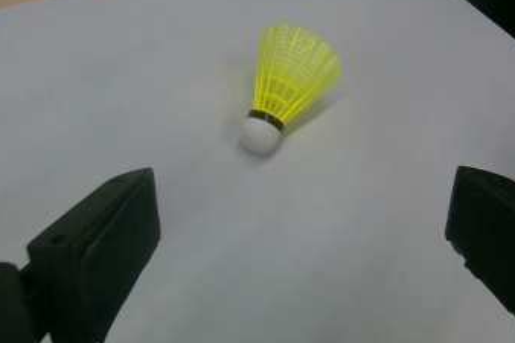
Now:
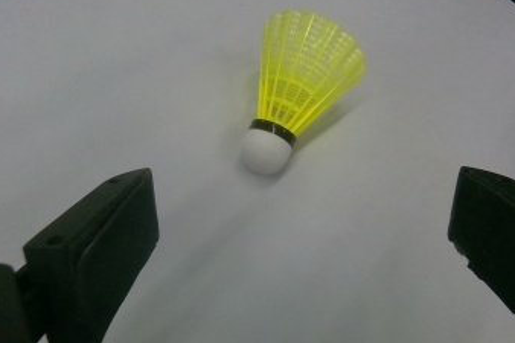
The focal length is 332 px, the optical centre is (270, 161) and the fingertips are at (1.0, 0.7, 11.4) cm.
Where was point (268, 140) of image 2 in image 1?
[262, 127]
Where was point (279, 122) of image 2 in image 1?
[271, 113]
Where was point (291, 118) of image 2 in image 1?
[280, 109]
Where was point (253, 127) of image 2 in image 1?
[250, 116]
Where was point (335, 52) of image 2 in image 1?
[316, 58]
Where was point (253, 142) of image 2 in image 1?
[250, 128]
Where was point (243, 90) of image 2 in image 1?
[241, 86]
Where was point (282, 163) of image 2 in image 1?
[273, 146]
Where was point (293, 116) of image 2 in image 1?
[281, 108]
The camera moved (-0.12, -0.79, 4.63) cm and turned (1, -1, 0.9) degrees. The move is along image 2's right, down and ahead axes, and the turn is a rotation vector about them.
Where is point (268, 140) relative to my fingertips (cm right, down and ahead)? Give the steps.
Same point in image 1: (262, 127)
Lens distortion: small
Without the rotation = (262, 127) rotated by (-1, 1, -0.9) degrees = (267, 133)
Disparity in y = 133 - 140 = -7 px, too small to triangulate
Depth by eye ≈ 16.8 cm
Right of the camera = (x - centre x) × depth / focal length = (268 - 270) × 16.8 / 332 = -0.1 cm
Down from the camera = (y - centre y) × depth / focal length = (140 - 161) × 16.8 / 332 = -1.1 cm
Offset = (right, down, depth) - fingertips = (-0.1, -1.1, 16.8) - (1.0, 0.7, 11.4) = (-1.1, -1.8, 5.4) cm
Would closing now pinch that exact spot? no
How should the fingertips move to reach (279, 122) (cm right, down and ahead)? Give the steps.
Same point in image 1: (271, 113)
Lens distortion: small
Without the rotation = (271, 113) rotated by (-1, 1, -0.9) degrees = (276, 119)
Disparity in x = 276 - 279 = -3 px, too small to triangulate
Depth by eye ≈ 17.2 cm
Right of the camera = (x - centre x) × depth / focal length = (279 - 270) × 17.2 / 332 = 0.5 cm
Down from the camera = (y - centre y) × depth / focal length = (122 - 161) × 17.2 / 332 = -2.0 cm
Offset = (right, down, depth) - fingertips = (0.5, -2.0, 17.2) - (1.0, 0.7, 11.4) = (-0.5, -2.7, 5.8) cm
Would closing now pinch that exact spot? no
